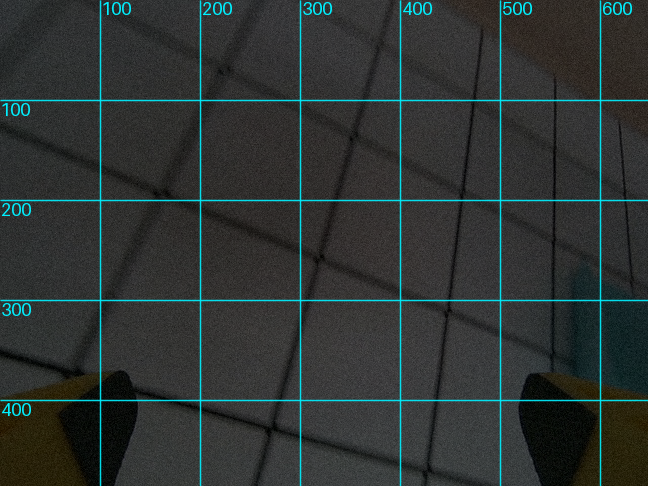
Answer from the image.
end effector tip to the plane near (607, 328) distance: 32.3 cm.
